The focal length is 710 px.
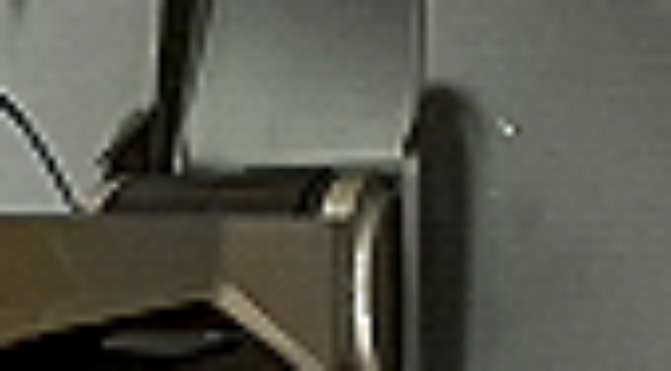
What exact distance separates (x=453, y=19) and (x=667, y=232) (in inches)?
6.70

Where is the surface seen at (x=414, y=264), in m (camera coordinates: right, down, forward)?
(0.042, 0.042, 0.374)

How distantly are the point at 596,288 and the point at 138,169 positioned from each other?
305mm

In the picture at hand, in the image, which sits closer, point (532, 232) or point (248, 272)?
point (248, 272)

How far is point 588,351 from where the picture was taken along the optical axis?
1.223ft

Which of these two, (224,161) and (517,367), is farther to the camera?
(224,161)

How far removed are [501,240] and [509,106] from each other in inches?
3.02

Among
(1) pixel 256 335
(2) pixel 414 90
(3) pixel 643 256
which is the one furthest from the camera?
(2) pixel 414 90

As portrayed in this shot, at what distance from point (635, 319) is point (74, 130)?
1.297 ft

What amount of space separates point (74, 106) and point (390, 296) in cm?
29.6

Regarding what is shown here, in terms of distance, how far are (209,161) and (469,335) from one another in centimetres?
22.7

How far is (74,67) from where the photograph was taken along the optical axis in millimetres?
533

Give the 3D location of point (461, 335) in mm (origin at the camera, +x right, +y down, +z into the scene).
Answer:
(70, 84, 392)

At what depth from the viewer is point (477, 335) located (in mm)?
390

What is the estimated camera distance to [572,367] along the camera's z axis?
14.72 inches

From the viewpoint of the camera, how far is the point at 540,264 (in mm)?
387

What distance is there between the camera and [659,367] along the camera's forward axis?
14.25 inches

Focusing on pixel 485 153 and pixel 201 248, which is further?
pixel 485 153

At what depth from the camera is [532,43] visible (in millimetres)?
408

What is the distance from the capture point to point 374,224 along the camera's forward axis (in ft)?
1.15

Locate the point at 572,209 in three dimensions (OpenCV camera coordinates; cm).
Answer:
(12.9, 1.3, 38.7)

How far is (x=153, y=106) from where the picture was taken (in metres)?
0.50

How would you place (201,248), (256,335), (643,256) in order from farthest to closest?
(643,256) > (256,335) > (201,248)
